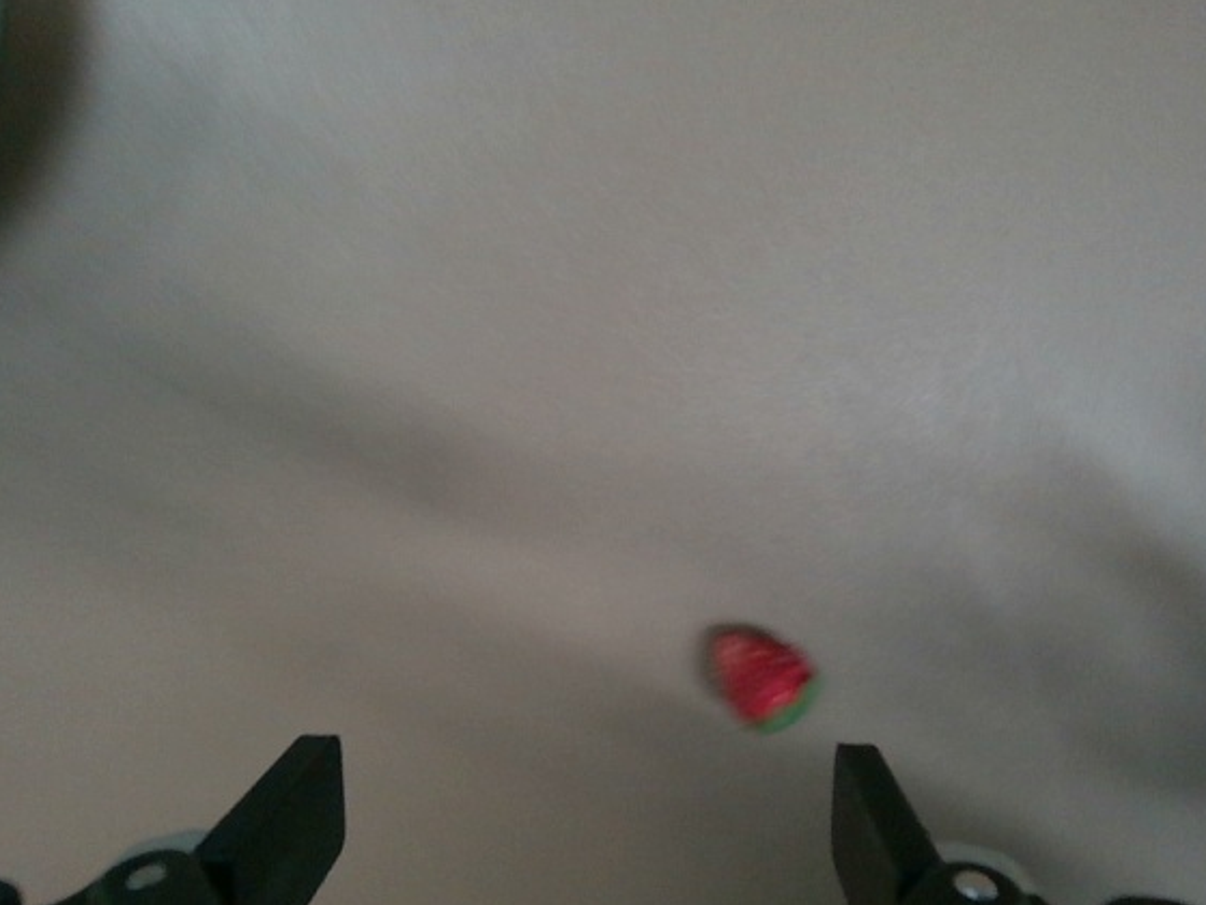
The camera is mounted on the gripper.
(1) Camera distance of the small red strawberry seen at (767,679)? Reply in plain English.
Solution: From the lens, the small red strawberry seen at (767,679) is about 292 mm away.
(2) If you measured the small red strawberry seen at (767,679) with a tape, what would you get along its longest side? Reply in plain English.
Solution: Based on the photo, the length of the small red strawberry seen at (767,679) is estimated at 42 mm.
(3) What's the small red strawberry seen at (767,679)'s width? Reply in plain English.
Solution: Measured across, the small red strawberry seen at (767,679) comes to 29 mm.
